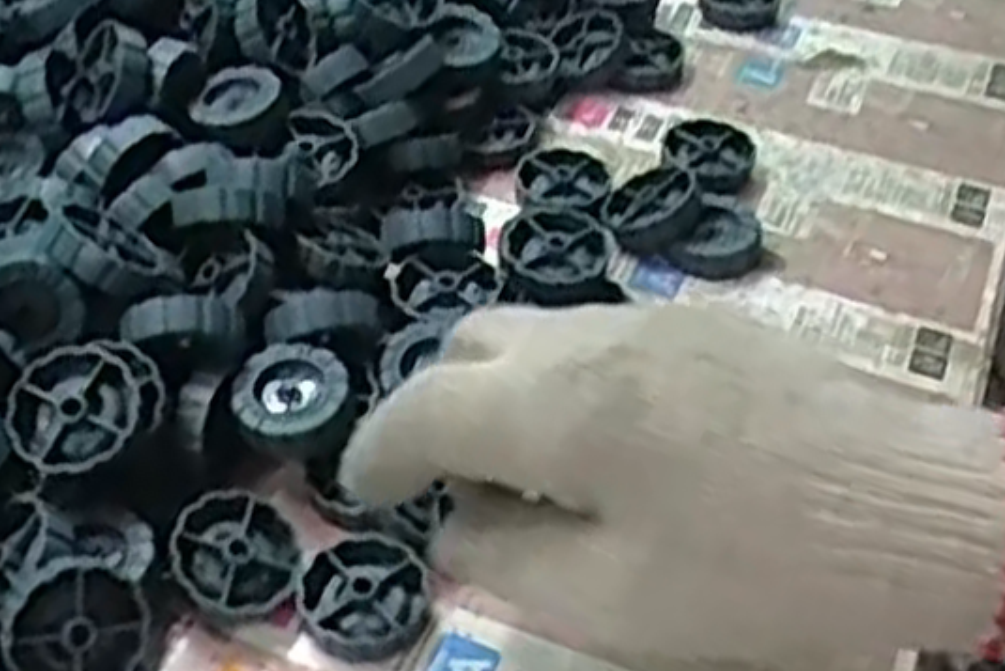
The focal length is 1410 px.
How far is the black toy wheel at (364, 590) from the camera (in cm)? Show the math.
Edge pixels: (296, 598), (431, 598)
Real size ≈ 4.1 cm
Size in pixels = 431 − 296 = 135 px
Depth = focal length × real size ÷ size in pixels = 1410 × 4.1 ÷ 135 = 42.8 cm
